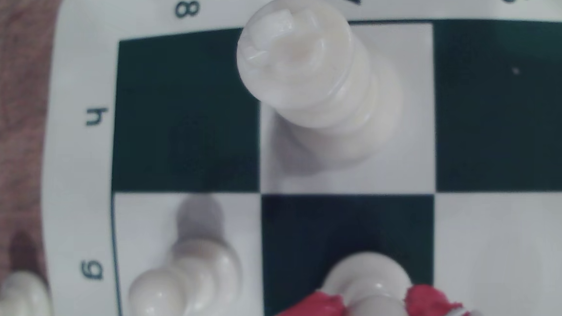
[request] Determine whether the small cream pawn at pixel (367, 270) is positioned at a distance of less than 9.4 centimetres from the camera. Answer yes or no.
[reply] no
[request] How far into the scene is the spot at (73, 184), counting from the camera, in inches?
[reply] 5.7 inches.
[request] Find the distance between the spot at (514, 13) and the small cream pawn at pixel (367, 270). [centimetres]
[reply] Roughly 6.4 centimetres.
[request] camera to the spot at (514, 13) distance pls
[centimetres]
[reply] Estimated at 12.1 centimetres.
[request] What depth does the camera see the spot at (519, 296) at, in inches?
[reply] 4.7 inches.
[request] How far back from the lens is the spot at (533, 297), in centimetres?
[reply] Maybe 11.7 centimetres.
